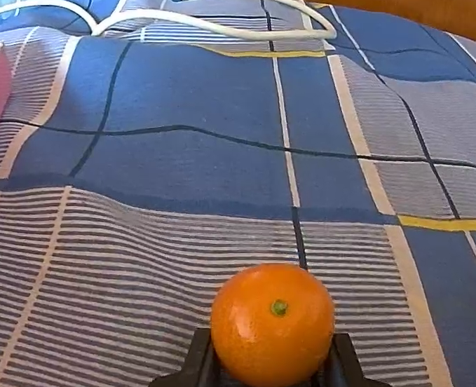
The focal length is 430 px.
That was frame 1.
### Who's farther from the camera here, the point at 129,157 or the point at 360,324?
The point at 129,157

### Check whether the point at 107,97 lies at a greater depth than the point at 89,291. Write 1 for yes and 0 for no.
1

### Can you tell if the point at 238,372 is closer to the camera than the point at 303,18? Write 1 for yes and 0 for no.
1

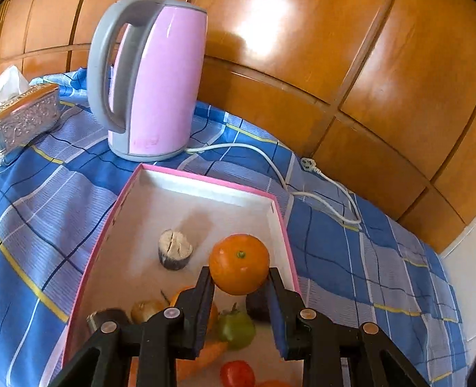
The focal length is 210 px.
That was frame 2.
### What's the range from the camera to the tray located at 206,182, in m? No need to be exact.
~0.27 m

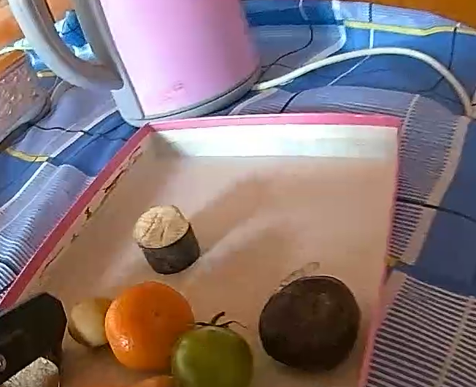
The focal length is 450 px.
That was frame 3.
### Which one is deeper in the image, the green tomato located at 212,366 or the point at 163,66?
The point at 163,66

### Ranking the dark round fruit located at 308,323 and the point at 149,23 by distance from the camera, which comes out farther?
The point at 149,23

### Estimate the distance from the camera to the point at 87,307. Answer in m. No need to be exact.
~0.20 m

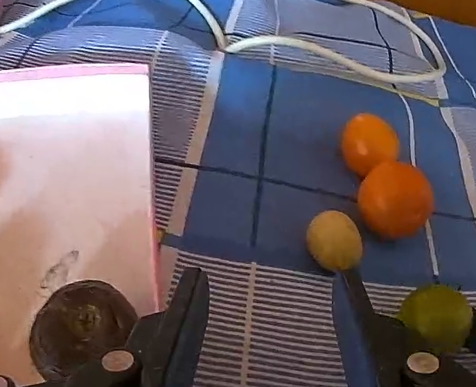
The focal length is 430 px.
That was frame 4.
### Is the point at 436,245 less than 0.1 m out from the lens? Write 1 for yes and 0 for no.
0

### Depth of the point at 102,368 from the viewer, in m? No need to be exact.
~0.08 m

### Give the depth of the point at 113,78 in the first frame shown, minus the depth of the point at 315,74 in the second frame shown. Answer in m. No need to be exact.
-0.14 m

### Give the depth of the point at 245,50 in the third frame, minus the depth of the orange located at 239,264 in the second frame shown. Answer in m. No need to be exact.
0.30 m

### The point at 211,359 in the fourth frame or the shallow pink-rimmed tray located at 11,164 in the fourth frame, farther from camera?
The shallow pink-rimmed tray located at 11,164 in the fourth frame

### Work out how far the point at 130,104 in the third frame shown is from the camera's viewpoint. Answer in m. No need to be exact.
~0.39 m

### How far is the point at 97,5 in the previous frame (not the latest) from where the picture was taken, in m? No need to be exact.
~0.33 m

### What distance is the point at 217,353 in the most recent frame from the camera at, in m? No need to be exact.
~0.16 m

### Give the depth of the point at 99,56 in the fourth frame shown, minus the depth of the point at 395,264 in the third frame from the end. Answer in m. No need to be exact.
-0.07 m

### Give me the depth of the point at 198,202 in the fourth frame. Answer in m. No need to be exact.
~0.21 m

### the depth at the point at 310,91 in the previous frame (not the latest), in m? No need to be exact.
~0.36 m

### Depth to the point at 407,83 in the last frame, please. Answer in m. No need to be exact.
~0.29 m

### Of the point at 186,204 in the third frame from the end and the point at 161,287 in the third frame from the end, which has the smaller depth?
The point at 161,287 in the third frame from the end

